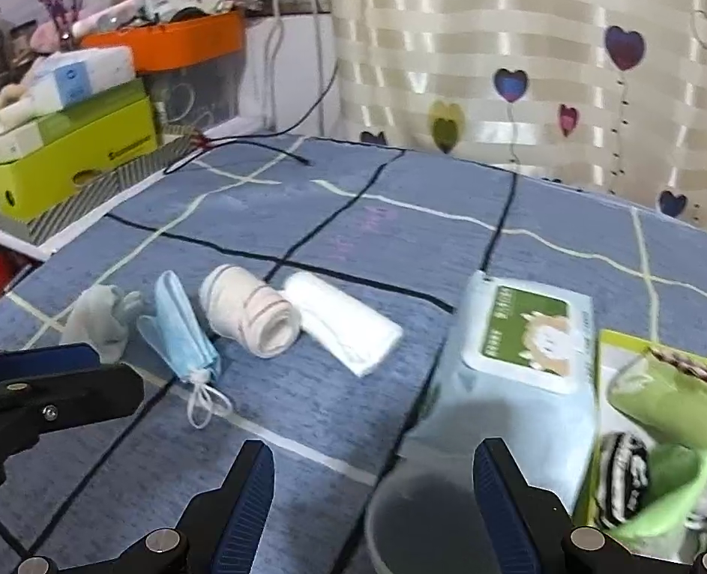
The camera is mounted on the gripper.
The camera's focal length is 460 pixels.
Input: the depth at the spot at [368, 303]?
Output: Approx. 366 millimetres
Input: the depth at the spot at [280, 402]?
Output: Approx. 293 millimetres
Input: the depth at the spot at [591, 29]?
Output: Approx. 502 millimetres
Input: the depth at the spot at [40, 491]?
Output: Approx. 228 millimetres
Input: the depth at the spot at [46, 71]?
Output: Approx. 484 millimetres
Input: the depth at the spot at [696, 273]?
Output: Approx. 411 millimetres
